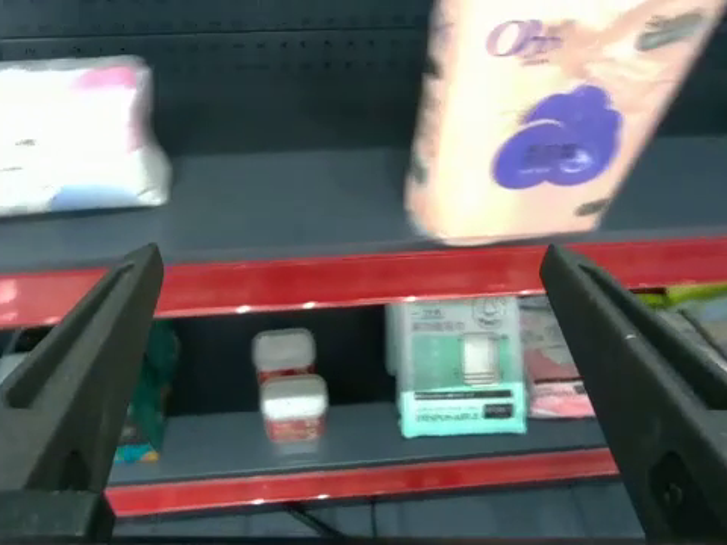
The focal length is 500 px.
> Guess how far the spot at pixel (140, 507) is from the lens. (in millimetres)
595
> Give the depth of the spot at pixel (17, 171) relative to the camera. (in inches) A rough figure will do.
13
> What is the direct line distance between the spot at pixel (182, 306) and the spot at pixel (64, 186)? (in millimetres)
124
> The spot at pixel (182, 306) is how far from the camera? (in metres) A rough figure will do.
0.35
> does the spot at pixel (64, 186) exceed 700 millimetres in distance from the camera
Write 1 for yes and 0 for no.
0
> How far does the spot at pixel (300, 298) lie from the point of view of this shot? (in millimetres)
366
